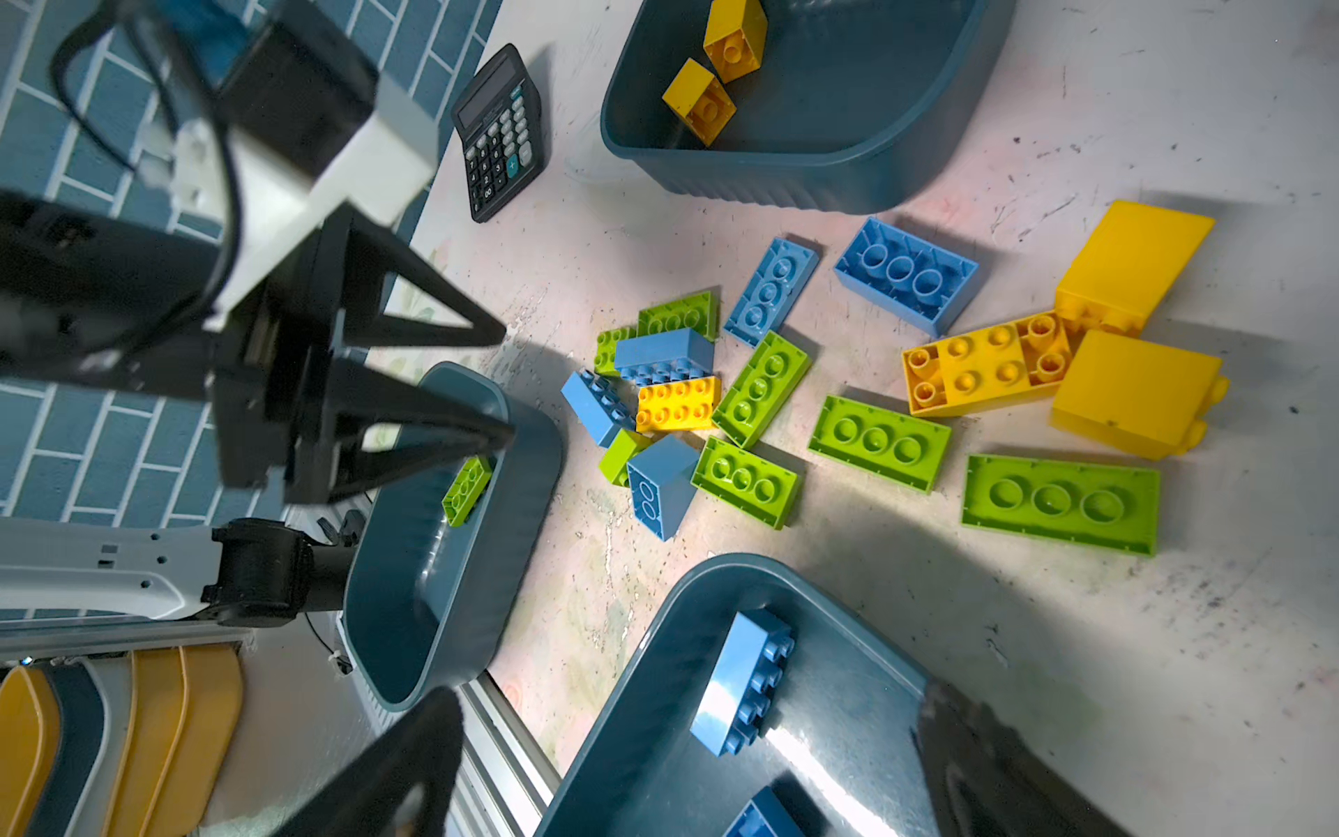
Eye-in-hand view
The side of the image the blue tub at <434, 579> must move toward to reach the green brick at <1057, 501> is the right.
The blue tub at <434, 579> is placed, relative to the yellow brick at <1137, 396>, to the left in this shot.
Vertical direction in the photo, the blue tub at <434, 579> to the yellow brick at <1137, 396>: up.
the depth move for the yellow brick at <1137, 396> to reach the blue tub at <434, 579>, relative to the camera, is farther
Pushing the blue tub at <434, 579> to the green brick at <1057, 501> moves it, in depth from the camera, closer
